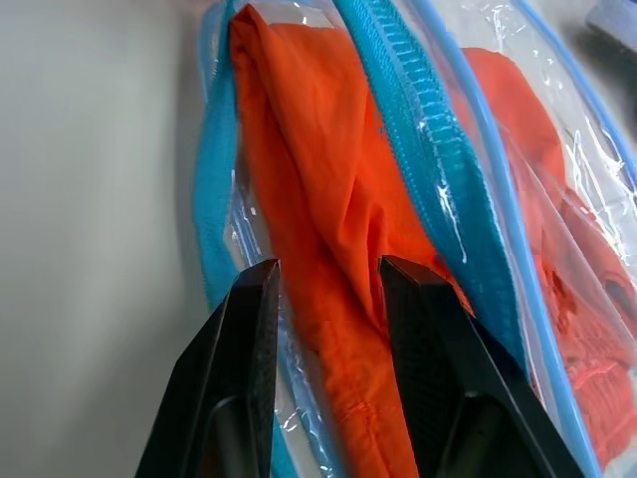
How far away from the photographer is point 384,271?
0.323 ft

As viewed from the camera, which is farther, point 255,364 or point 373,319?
point 373,319

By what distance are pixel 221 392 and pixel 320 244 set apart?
2.72 inches

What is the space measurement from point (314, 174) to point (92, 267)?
0.073 m

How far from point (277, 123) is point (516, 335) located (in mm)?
91

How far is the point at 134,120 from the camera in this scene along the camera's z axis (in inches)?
5.65

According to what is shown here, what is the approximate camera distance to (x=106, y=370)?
0.109m

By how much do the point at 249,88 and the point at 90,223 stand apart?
0.066 m

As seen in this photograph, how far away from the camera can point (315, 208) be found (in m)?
0.119

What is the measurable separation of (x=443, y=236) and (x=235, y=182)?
0.070 m

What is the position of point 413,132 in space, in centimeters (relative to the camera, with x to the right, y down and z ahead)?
(2.4, -2.5, 9.4)

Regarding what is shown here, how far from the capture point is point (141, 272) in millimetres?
123

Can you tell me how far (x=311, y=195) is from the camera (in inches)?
4.68

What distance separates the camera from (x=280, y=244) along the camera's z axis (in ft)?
0.406

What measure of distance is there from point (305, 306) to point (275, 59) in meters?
0.076

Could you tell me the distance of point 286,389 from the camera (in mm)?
114

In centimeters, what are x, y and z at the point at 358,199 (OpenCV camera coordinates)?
(1.4, -1.2, 12.2)

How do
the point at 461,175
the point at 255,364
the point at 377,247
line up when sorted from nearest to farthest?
the point at 255,364 → the point at 461,175 → the point at 377,247

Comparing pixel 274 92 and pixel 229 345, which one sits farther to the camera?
pixel 274 92

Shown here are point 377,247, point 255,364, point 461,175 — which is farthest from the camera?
point 377,247

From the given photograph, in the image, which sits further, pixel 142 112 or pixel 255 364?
pixel 142 112

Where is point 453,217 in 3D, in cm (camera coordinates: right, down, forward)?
(3.2, -0.5, 8.8)

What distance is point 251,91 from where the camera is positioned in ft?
0.419
